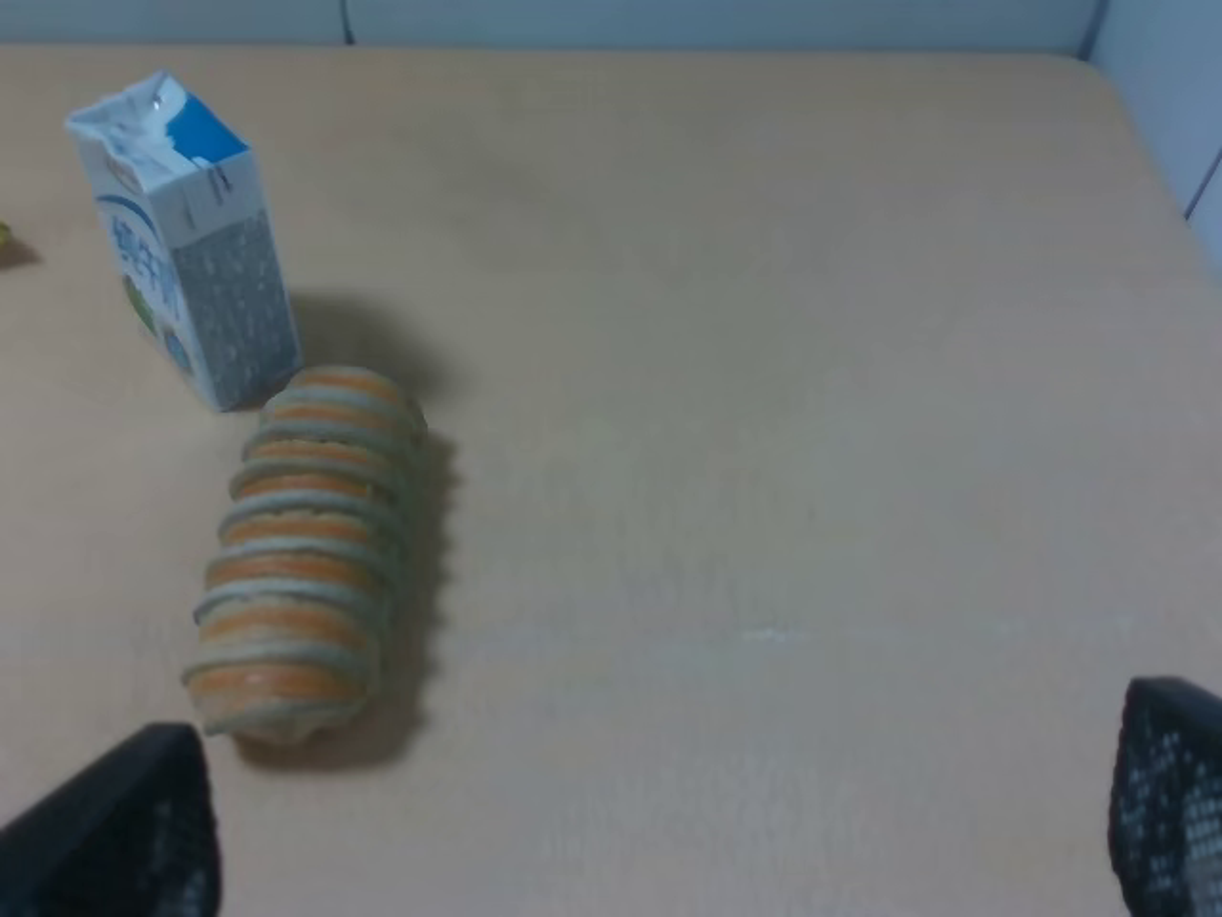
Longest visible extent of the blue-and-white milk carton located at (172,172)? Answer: 13.4 cm.
